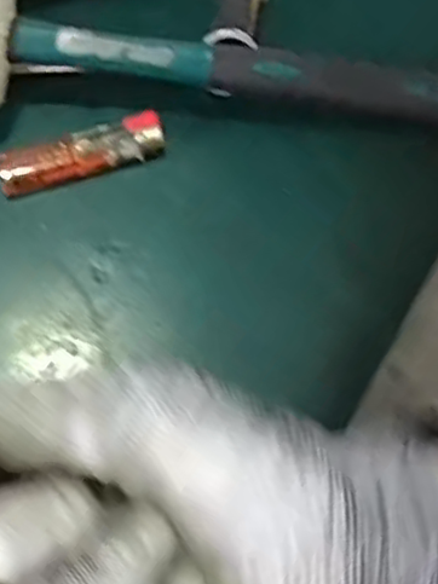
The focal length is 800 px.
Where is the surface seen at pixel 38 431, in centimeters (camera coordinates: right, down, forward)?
(-4.3, 3.3, 18.5)

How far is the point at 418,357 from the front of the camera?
3.744ft

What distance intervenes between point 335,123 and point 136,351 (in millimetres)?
152

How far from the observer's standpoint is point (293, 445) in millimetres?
201

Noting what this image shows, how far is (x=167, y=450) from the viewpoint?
19.0cm

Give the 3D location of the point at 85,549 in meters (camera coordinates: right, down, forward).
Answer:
(-0.030, 0.059, 0.180)

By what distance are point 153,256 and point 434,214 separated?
0.142 m

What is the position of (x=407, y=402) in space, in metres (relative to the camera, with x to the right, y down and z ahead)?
(0.260, 0.154, 1.161)

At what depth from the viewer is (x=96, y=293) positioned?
390 mm

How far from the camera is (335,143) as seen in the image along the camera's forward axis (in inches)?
16.18

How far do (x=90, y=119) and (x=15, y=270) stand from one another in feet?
0.310

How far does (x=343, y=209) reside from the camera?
40.9cm

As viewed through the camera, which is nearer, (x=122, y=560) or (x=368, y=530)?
(x=122, y=560)

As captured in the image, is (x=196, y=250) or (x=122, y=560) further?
(x=196, y=250)

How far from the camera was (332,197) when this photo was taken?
16.12 inches

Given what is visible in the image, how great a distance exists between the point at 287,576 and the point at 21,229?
252 mm

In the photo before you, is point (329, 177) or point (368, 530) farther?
point (329, 177)

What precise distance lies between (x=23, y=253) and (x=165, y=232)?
0.234ft

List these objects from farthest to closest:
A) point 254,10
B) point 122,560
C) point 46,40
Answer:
point 254,10
point 46,40
point 122,560

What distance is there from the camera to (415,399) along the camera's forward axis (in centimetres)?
115.9

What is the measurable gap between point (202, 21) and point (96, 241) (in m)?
0.143

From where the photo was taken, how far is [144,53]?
39.6 centimetres

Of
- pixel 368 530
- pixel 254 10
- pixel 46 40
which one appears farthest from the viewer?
pixel 254 10
